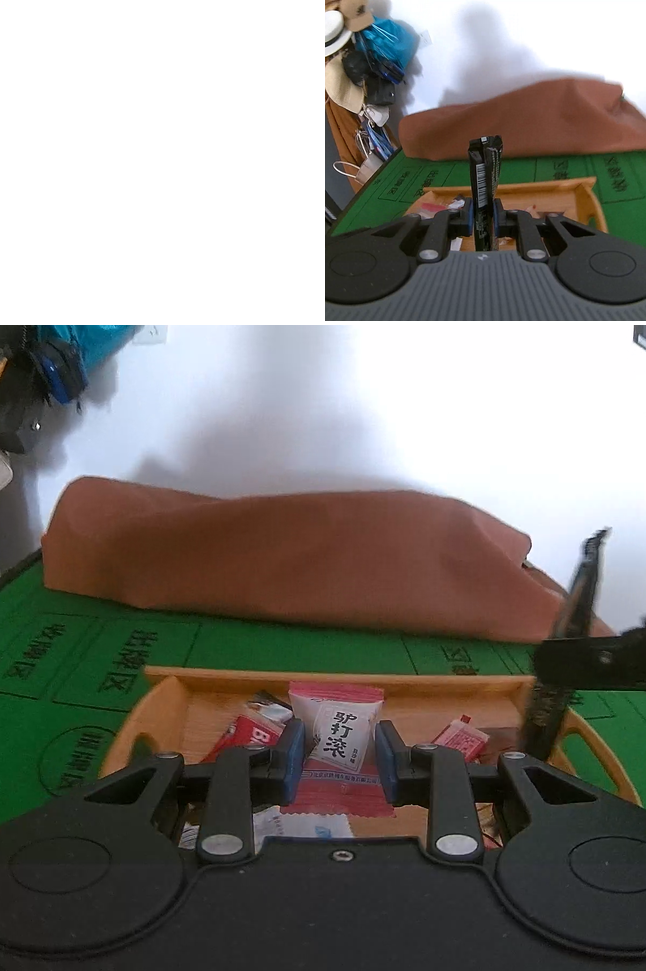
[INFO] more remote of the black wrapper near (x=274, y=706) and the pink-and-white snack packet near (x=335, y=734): black wrapper
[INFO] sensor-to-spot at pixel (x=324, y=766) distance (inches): 5.9
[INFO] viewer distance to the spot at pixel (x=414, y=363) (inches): 28.0
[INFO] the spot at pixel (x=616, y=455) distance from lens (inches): 31.3
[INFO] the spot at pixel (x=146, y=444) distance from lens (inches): 31.2
